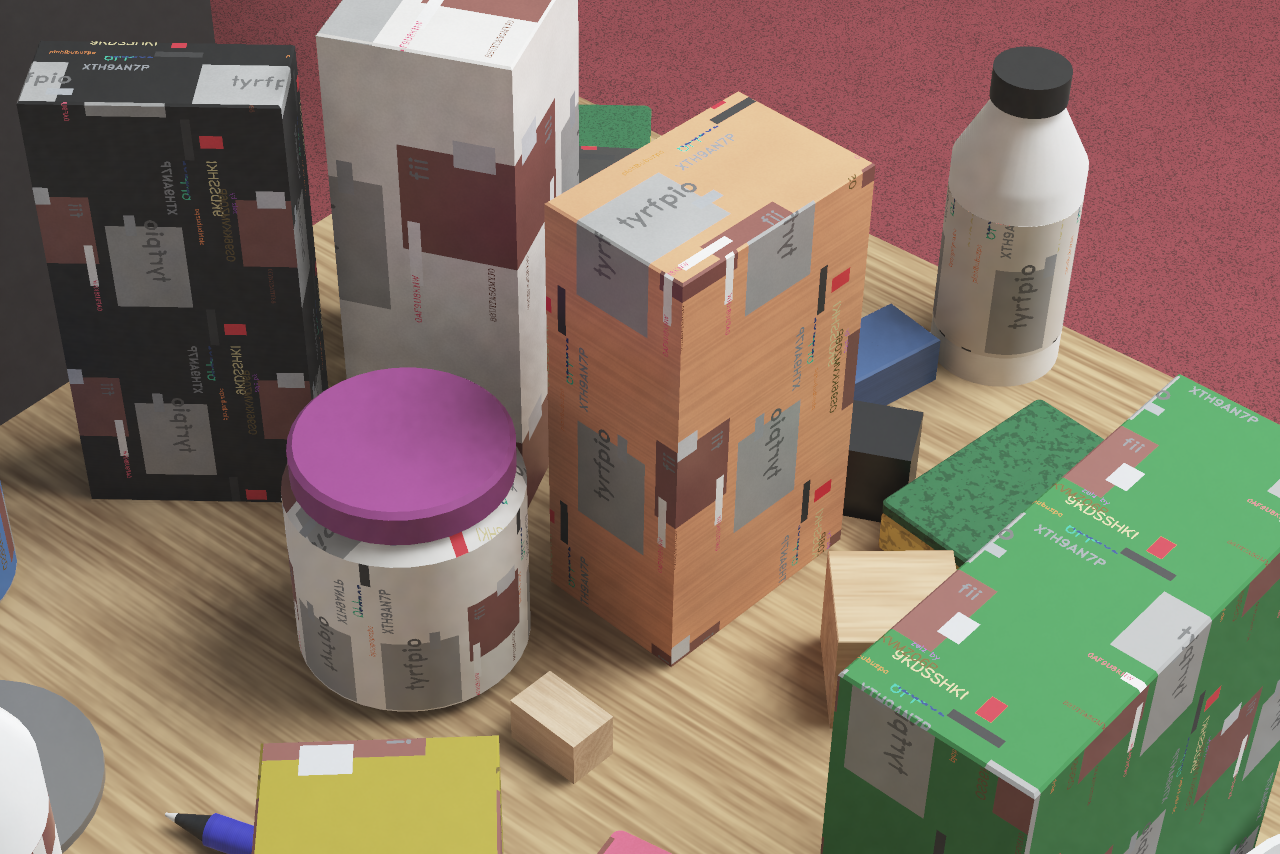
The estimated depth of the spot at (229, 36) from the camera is 2289 millimeters.
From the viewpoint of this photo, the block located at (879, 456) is 887 millimeters away.
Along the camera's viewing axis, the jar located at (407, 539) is 776 millimeters out.
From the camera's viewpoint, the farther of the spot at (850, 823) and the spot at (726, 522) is the spot at (726, 522).
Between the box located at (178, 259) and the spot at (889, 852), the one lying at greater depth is the box located at (178, 259).
